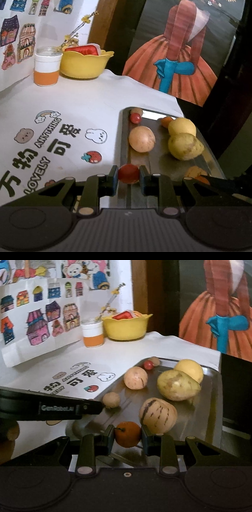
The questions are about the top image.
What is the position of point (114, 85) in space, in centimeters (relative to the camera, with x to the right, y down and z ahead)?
(-3.9, -14.2, 49.5)

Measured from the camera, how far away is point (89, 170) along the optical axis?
193mm

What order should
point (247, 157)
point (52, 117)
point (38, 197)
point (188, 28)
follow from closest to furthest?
1. point (38, 197)
2. point (52, 117)
3. point (247, 157)
4. point (188, 28)

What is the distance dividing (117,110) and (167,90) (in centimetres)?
62.1

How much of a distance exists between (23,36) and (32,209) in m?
0.378

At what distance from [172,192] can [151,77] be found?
843 mm

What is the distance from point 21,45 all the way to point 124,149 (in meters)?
0.347

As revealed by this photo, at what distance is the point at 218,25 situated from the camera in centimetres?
59.3

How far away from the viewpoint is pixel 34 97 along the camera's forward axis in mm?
303

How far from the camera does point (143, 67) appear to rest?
0.805m

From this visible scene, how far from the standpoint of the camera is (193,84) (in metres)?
0.839

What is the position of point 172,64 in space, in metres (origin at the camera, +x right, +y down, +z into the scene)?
(0.276, -0.371, 0.782)

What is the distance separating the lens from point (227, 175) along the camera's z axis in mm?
668

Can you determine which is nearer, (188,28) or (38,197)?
(38,197)

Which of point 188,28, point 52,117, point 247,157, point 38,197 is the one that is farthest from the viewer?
point 188,28

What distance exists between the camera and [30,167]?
0.534 feet

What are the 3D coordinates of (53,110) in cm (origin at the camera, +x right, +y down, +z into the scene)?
(-15.9, -3.6, 28.6)

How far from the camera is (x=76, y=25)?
1.608 ft

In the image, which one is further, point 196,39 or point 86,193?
point 196,39

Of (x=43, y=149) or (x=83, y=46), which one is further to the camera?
(x=83, y=46)

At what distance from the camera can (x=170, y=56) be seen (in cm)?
75.5

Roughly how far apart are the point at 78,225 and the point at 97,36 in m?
0.648

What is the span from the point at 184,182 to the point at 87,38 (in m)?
0.652
